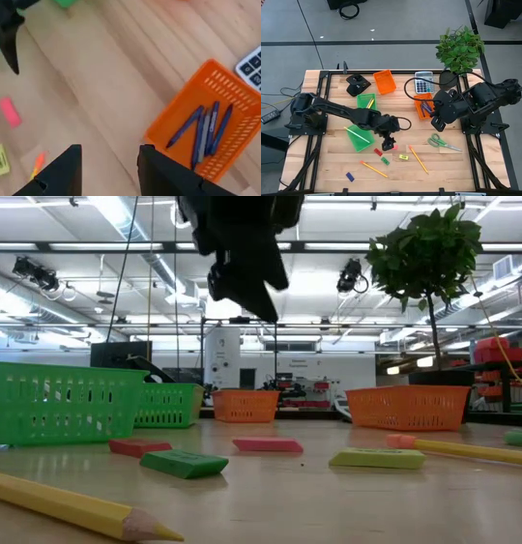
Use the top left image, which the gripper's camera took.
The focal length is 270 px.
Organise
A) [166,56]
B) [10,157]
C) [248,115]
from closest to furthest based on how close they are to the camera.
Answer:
[10,157], [248,115], [166,56]

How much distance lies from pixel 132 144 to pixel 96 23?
22.2cm

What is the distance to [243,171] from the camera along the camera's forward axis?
0.430m

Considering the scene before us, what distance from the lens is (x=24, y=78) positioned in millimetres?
445

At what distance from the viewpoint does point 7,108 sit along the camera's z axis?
42.8cm

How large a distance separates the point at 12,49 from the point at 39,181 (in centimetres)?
27.2

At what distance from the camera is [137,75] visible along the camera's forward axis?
458 mm

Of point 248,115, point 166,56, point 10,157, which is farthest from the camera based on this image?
point 166,56

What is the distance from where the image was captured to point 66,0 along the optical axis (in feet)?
1.493

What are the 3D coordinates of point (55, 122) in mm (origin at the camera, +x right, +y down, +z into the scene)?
(-125, 40, 430)

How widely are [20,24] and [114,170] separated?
0.842 ft

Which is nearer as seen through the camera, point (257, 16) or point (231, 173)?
point (231, 173)

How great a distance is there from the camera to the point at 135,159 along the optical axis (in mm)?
424

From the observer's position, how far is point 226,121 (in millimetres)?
440

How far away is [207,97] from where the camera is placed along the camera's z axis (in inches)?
17.82

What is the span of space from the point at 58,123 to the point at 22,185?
0.378 ft

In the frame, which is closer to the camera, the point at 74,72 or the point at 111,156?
the point at 111,156

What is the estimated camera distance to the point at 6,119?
0.425 meters

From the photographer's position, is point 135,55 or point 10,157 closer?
point 10,157

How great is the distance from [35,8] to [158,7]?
22.2 centimetres

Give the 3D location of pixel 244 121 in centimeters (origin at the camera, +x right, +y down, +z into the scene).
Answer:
(17.0, 3.7, 43.8)

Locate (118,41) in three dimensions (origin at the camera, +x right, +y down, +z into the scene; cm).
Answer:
(-2.3, -9.8, 47.1)

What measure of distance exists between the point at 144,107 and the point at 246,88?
0.486 ft
